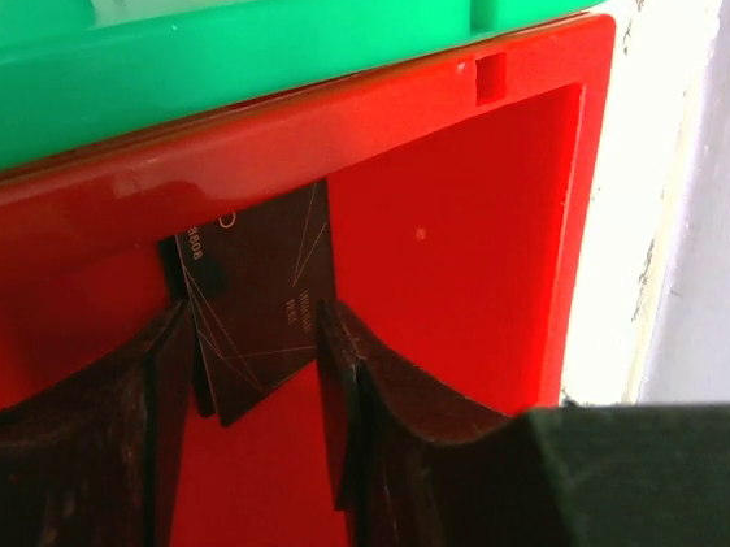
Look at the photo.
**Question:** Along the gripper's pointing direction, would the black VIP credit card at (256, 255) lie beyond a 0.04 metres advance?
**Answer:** No.

